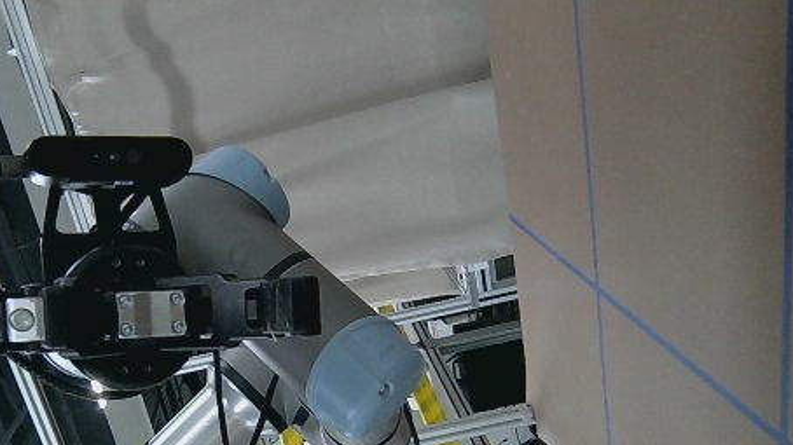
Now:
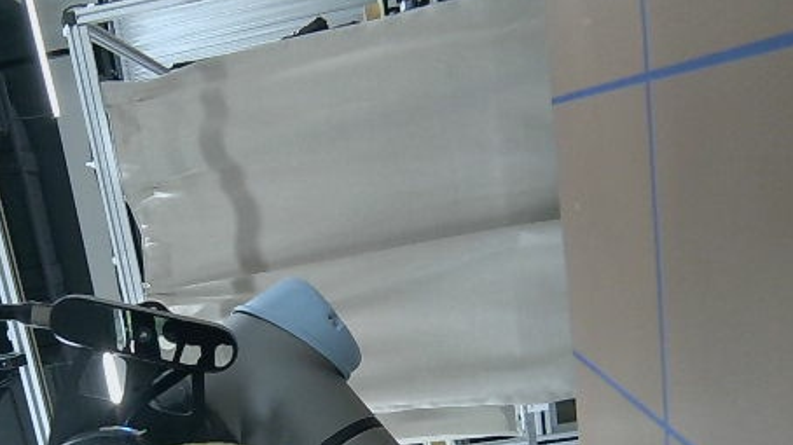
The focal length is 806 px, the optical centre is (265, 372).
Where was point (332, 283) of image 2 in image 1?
[274, 159]
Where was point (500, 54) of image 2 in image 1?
out of view
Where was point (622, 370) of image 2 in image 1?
[556, 235]
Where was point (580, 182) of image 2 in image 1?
[512, 50]
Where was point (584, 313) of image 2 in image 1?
[519, 179]
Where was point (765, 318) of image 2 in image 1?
[683, 192]
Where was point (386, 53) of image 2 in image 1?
out of view
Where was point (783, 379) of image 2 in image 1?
[698, 248]
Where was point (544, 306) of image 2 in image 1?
[480, 166]
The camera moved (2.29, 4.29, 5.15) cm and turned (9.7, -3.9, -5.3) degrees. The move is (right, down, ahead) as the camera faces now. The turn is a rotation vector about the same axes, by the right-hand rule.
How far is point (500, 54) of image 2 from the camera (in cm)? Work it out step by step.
Same point in image 1: out of view, so can't triangulate
Depth by eye ≈ 170.7 cm
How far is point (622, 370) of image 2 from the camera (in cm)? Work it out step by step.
Same point in image 1: (556, 235)
Lens distortion: small
Without the rotation = (556, 235) rotated by (-9.7, 3.9, 5.3) degrees = (621, 401)
Shift in y = 401 - 370 = 31 px
Pixels from centre = 401 - 372 = 29 px
Depth = (focal length × move down - pixels from centre × move ahead) / shift = (806 × 4.29 - 29 × 5.15) / 31 = (3457.74 - 149.35) / 31 = 3308.39 / 31 = 106.7 cm
